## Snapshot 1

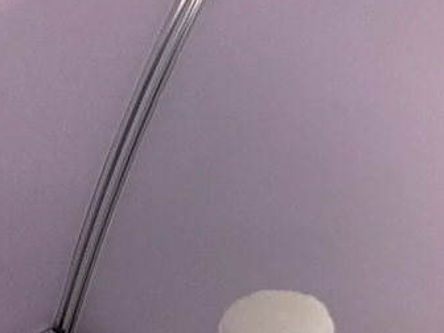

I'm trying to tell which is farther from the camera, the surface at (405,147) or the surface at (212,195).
surface at (212,195)
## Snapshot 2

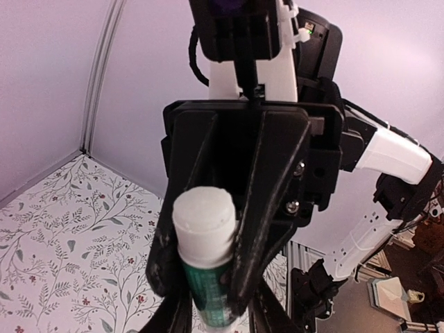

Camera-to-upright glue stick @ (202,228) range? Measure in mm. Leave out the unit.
58
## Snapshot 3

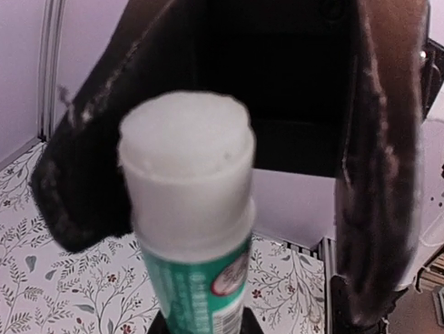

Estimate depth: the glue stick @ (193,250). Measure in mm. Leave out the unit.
39
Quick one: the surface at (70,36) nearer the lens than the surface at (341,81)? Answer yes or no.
no
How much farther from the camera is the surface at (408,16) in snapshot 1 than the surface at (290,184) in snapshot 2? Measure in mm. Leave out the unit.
448
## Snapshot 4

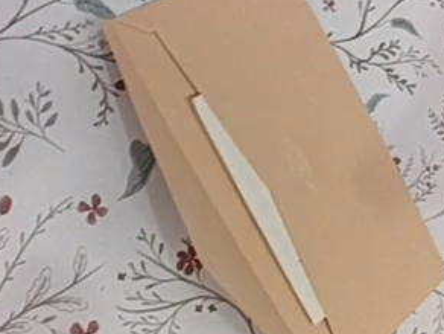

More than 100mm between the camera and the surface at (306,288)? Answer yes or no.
yes
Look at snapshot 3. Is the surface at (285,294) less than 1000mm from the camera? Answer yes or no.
yes
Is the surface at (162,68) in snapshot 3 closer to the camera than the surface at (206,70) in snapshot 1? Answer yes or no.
yes
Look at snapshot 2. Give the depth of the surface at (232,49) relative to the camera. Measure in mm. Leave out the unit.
93
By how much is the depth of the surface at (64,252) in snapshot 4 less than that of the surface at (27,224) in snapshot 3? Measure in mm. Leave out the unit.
244
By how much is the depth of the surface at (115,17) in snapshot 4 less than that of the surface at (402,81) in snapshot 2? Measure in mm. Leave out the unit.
211
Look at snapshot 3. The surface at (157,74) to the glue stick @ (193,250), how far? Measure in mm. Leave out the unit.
38
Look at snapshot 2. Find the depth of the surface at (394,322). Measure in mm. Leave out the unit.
524
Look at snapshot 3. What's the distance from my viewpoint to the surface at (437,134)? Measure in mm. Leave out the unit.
523
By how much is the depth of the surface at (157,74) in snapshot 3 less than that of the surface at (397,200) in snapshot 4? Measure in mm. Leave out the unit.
229
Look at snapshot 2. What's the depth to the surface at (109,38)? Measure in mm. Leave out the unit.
540
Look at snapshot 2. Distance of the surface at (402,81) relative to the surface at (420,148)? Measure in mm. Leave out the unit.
302
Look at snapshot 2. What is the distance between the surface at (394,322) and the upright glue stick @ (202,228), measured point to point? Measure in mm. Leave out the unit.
924
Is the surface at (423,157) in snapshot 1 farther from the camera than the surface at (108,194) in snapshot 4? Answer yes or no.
yes
